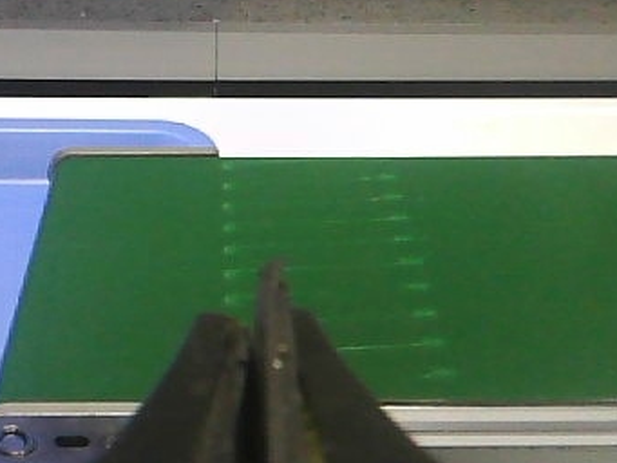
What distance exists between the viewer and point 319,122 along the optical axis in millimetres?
572

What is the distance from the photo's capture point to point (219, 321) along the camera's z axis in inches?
4.35

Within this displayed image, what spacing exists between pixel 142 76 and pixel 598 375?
14.40 inches

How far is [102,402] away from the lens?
0.302m

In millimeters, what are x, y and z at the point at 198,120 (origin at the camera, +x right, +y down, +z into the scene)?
(-71, -71, 565)

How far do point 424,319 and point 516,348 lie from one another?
3.4 cm

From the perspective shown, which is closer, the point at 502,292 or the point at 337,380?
the point at 337,380

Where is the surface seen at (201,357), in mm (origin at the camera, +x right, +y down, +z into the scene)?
(-12, 14, 98)

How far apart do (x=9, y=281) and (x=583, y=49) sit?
387mm

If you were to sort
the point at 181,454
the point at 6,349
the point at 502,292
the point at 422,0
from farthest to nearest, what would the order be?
1. the point at 422,0
2. the point at 502,292
3. the point at 6,349
4. the point at 181,454

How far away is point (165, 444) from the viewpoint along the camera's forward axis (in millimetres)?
80

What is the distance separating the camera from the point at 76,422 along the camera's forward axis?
0.300 metres

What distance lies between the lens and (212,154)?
1.376 ft

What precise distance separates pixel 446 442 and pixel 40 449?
139mm

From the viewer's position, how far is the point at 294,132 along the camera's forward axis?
1.838 ft

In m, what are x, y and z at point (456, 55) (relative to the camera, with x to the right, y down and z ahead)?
(0.097, -0.116, 0.586)

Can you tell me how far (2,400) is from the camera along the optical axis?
0.301 m

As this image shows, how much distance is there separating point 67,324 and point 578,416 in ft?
0.601

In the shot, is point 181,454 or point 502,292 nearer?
point 181,454

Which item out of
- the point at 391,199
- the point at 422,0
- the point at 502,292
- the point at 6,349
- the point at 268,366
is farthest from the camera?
the point at 422,0

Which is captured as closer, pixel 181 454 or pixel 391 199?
pixel 181 454

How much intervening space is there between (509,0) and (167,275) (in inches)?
12.45

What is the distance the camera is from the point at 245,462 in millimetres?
103
